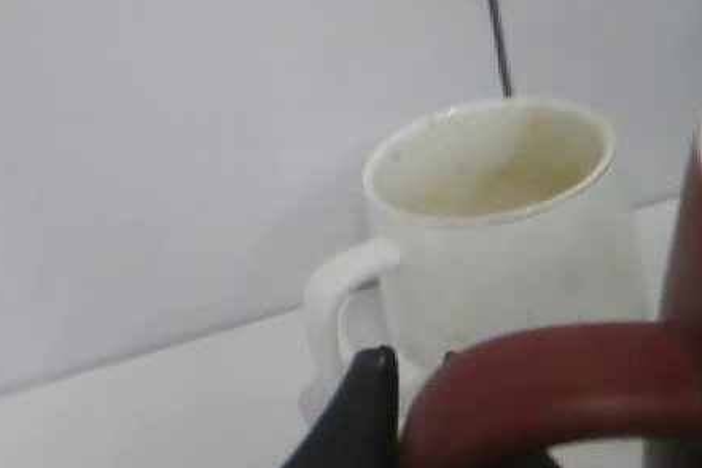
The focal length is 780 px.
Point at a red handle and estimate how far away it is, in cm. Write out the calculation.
Pixel: (524, 392)
Edges: (400, 453), (685, 356)
Apparent size = sqrt((685 - 400)^2 + (453 - 356)^2) = 301 px
True size ≈ 3.2 cm
Distance = focal length * true size / apparent size = 780 * 3.2 / 301 = 8.3 cm
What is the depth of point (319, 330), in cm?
23.1
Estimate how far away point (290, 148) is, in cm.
31.4
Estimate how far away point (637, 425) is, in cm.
7.5
